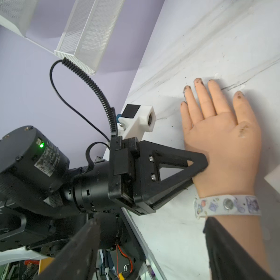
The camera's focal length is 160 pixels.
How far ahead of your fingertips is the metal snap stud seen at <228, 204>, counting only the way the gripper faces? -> About 4 centimetres, forward only.
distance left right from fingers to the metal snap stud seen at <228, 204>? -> 7 centimetres to the right or so.
